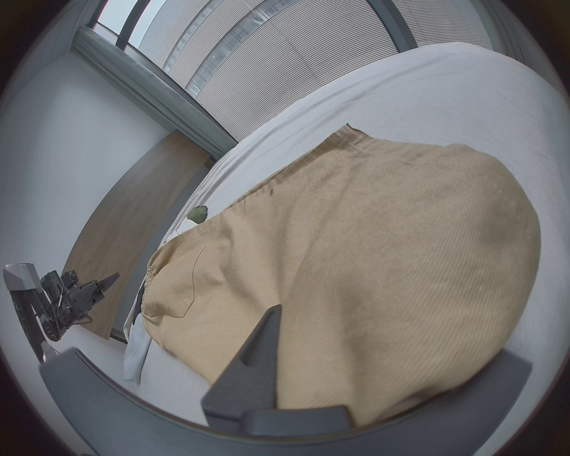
depth excess of the spot at pixel column 219, row 170 over the spot at pixel column 287, row 124	32.2 cm
the spot at pixel column 330, row 102 camera range	31.5 cm
distance camera to the spot at pixel column 228, row 176	50.5 cm
depth reading for the spot at pixel column 294, row 101	83.9 cm
the spot at pixel column 316, row 204 camera range	15.8 cm
distance from the spot at pixel column 287, row 124 to the spot at pixel column 330, row 102	14.7 cm
